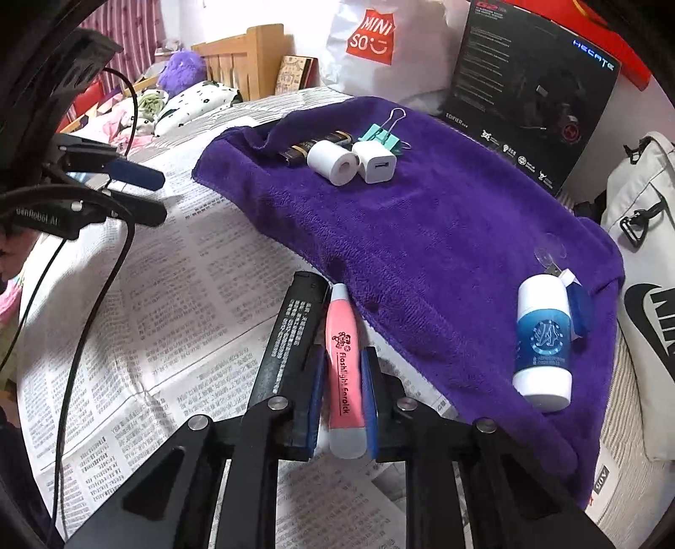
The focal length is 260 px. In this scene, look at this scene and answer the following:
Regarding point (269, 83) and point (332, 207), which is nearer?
point (332, 207)

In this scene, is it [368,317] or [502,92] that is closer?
[368,317]

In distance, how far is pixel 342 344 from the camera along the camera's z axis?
119 mm

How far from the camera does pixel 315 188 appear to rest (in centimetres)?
19.0

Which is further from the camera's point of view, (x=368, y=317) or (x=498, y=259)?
(x=498, y=259)

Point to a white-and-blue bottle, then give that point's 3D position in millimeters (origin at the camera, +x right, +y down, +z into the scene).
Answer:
(541, 342), at (100, 28, 101)

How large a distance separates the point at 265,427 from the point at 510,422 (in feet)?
0.32

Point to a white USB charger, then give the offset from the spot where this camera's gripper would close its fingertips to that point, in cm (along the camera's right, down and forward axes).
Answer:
[375,167], offset (2.4, -13.0, 5.8)

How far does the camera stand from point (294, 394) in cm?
8.4

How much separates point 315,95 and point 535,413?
1.566 ft

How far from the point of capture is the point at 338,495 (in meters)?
0.09

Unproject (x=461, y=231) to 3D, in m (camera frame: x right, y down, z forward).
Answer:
(0.089, -0.042, 0.178)

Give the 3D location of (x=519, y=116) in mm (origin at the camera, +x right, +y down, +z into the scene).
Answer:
(228, -219, 222)

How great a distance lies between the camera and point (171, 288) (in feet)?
0.45

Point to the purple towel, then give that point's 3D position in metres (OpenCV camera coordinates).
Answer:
(443, 236), at (0.072, -0.036, 0.173)

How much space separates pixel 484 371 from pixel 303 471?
9.0cm

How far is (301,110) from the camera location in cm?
21.2

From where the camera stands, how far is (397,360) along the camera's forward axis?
128mm

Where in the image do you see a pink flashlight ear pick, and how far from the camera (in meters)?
[343, 359], 0.114 meters

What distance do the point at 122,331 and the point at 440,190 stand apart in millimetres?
263

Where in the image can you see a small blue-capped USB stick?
[576,304]

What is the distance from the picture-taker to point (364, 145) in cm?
18.9
